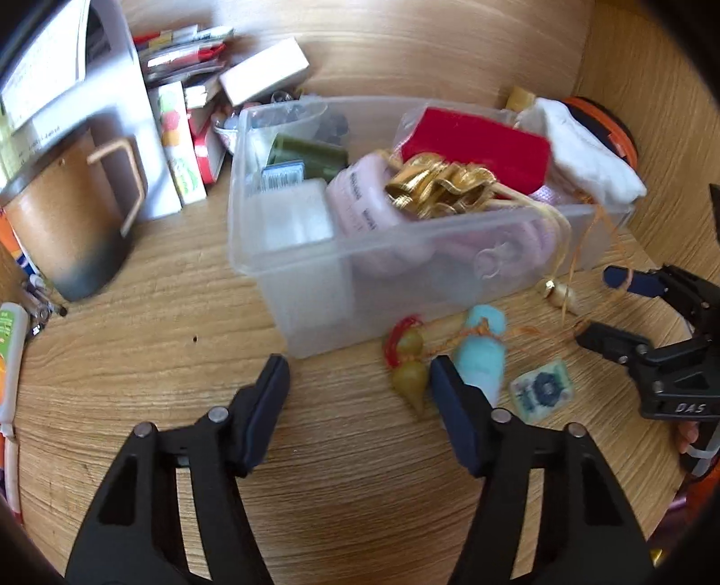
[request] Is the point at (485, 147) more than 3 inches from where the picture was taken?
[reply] yes
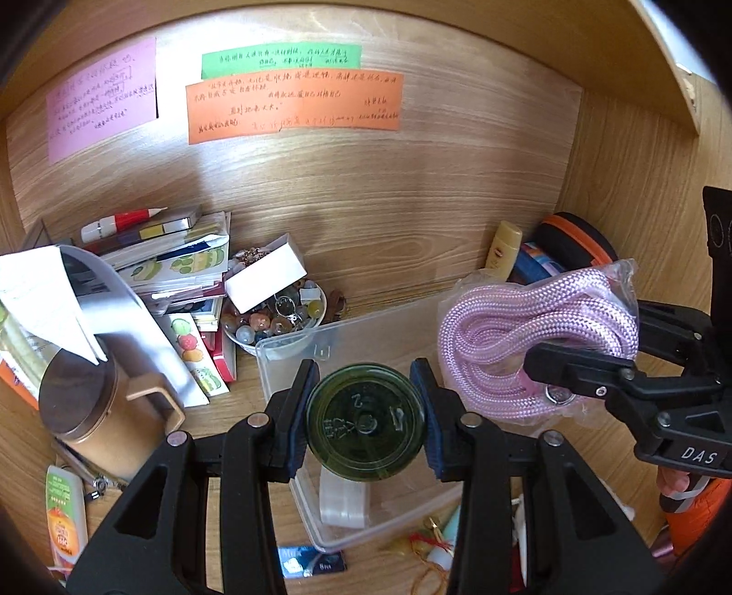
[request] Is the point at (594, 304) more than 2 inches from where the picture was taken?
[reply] yes
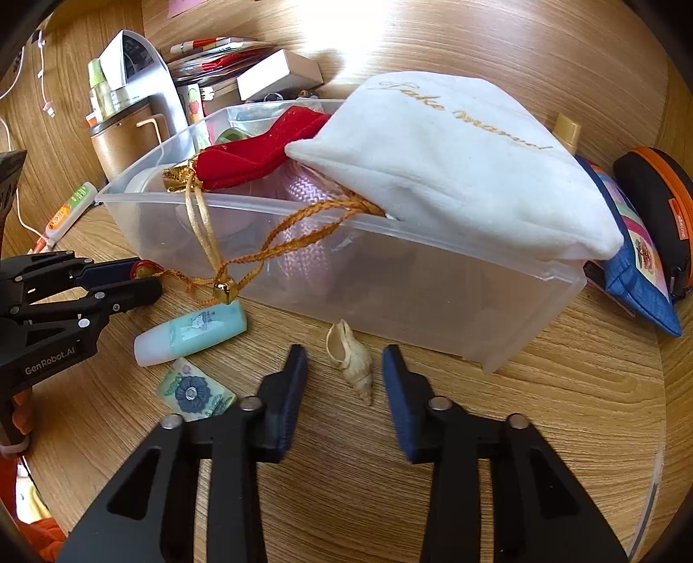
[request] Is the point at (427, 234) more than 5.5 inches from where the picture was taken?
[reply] no
